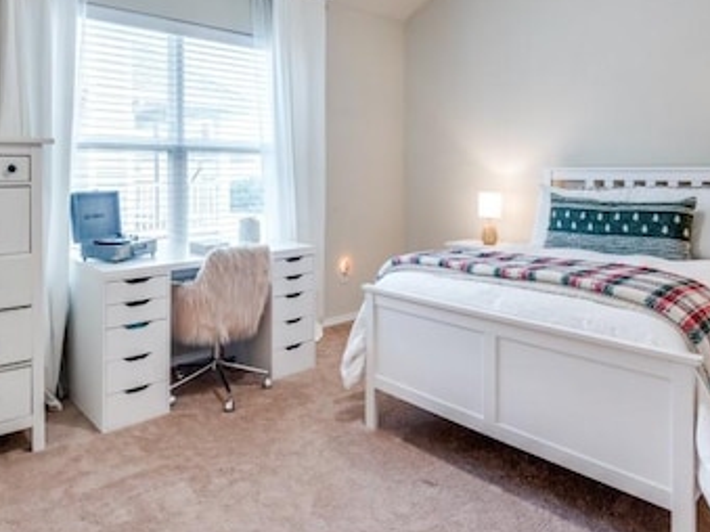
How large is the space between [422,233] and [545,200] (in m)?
1.31

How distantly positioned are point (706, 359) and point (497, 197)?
7.48 ft

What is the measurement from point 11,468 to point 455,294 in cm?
190

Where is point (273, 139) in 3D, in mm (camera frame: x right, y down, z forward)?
(-549, -850, 3758)

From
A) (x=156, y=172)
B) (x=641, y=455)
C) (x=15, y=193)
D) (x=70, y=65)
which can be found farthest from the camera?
(x=156, y=172)

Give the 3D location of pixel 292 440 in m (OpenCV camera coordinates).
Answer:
(-0.29, 0.74, 2.67)

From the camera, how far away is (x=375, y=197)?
471 cm

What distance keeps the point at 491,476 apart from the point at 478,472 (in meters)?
0.05

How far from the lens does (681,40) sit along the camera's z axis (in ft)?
11.1

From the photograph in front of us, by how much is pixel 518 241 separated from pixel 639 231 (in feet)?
3.88

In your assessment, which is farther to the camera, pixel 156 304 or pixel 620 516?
pixel 156 304

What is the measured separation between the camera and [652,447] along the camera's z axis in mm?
1916

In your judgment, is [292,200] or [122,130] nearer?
[122,130]

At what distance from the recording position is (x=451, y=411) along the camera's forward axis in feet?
8.13

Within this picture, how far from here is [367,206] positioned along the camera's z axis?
4649 millimetres

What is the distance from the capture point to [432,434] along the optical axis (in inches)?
109

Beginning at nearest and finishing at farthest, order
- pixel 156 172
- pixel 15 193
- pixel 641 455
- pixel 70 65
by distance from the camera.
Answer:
pixel 641 455 < pixel 15 193 < pixel 70 65 < pixel 156 172

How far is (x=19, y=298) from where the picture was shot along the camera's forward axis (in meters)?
2.35

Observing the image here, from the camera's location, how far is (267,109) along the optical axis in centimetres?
373

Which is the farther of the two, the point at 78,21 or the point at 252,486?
the point at 78,21

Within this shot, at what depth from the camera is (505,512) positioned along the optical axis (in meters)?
2.18

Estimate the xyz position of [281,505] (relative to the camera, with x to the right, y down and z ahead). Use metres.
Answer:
(-0.27, 0.82, 2.17)

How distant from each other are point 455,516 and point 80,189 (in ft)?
7.79
